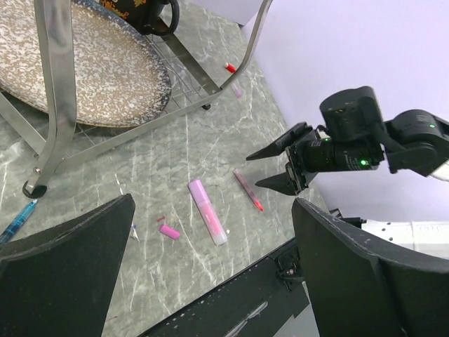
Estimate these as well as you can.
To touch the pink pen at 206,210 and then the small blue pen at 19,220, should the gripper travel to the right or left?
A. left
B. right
A
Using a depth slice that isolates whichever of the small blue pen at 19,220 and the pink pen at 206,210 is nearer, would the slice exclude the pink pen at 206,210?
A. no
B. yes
B
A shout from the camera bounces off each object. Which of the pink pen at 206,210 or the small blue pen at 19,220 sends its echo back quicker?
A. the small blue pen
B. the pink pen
A
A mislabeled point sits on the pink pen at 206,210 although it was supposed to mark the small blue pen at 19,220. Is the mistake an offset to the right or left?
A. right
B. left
A
